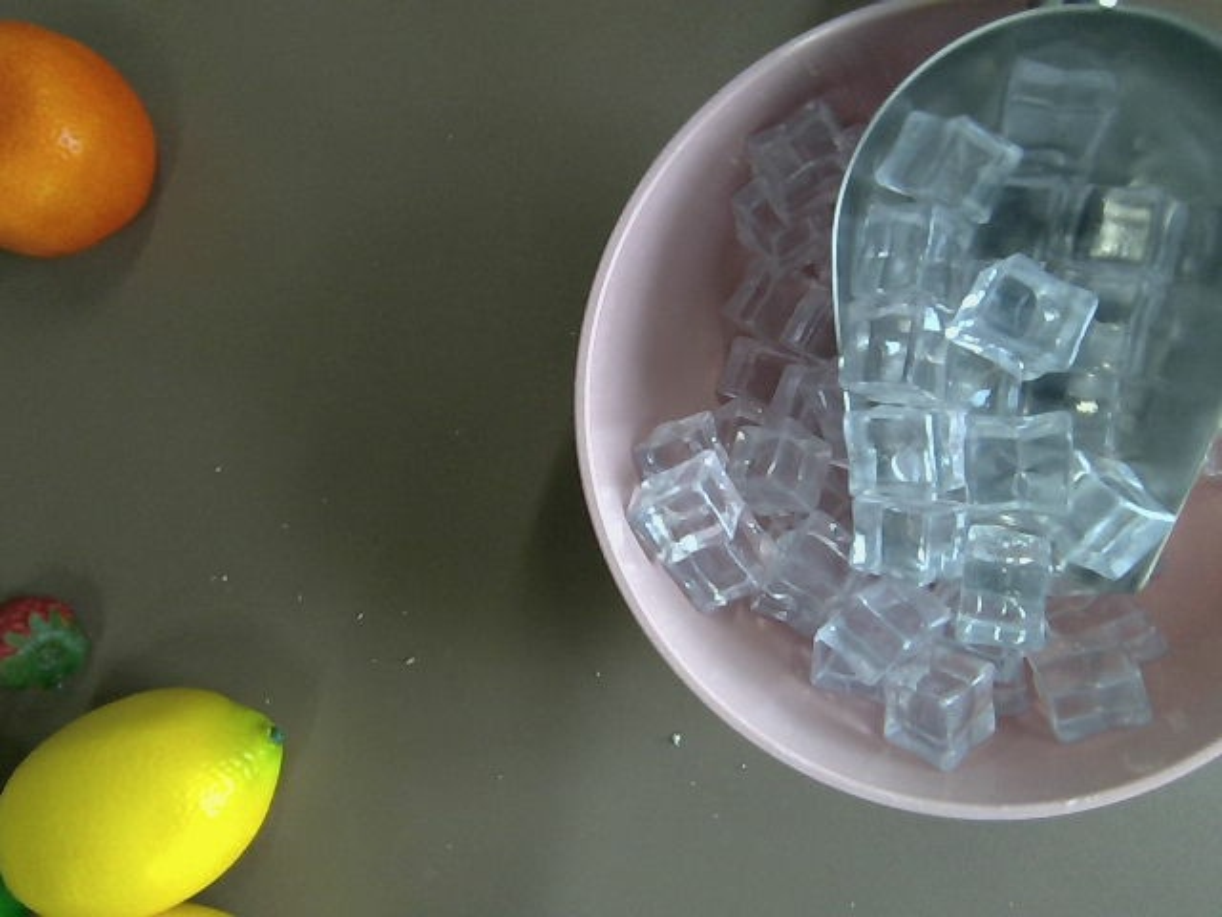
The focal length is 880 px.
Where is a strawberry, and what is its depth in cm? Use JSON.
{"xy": [44, 644], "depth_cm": 30.3}
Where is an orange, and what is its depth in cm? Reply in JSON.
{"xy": [79, 142], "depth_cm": 27.7}
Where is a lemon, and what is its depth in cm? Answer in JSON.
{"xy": [142, 801], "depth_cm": 26.4}
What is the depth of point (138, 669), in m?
0.323
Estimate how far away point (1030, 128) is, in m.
0.221
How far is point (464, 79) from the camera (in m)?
0.316
